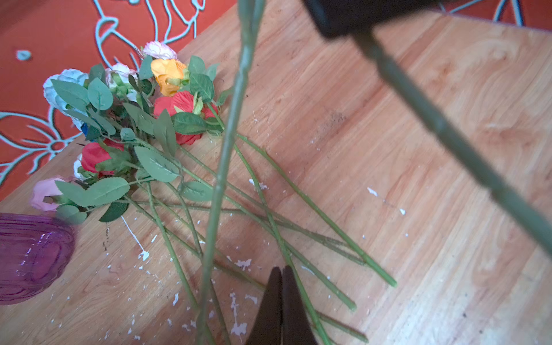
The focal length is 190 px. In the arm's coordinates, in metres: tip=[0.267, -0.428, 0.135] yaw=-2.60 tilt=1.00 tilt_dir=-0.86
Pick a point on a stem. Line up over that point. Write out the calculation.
Stem: at (355, 247)
Where the gripper would land: (278, 278)
Error right in the picture: about 0.050 m
Error up in the picture: about 0.026 m
Picture right, in the arm's axes = (cos(yaw), sin(yaw)) = (cos(-2.60), sin(-2.60)) = (-0.857, -0.516)
Picture up, in the arm's axes = (-sin(yaw), cos(yaw)) = (0.516, -0.857)
Move = error right * picture right + error up * picture up = 0.050 * (-0.857, -0.516) + 0.026 * (0.516, -0.857) = (-0.029, -0.048) m
Target = tip + move = (0.267, -0.428) + (-0.029, -0.048) = (0.238, -0.476) m
Length of the move = sqrt((-0.029)^2 + (-0.048)^2) = 0.056 m
Already lined up (within 0.02 m)? 0.056 >= 0.02, so no
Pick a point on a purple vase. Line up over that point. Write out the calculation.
Purple vase: at (50, 240)
Where the gripper would land: (278, 278)
Error right in the picture: about -0.353 m
Error up in the picture: about 0.051 m
Picture right, in the arm's axes = (cos(yaw), sin(yaw)) = (cos(-2.60), sin(-2.60)) = (-0.857, -0.516)
Picture up, in the arm's axes = (-sin(yaw), cos(yaw)) = (0.516, -0.857)
Move = error right * picture right + error up * picture up = -0.353 * (-0.857, -0.516) + 0.051 * (0.516, -0.857) = (0.329, 0.138) m
Target = tip + move = (0.267, -0.428) + (0.329, 0.138) = (0.596, -0.290) m
Length of the move = sqrt(0.329^2 + 0.138^2) = 0.357 m
Already lined up (within 0.02 m)? 0.357 >= 0.02, so no
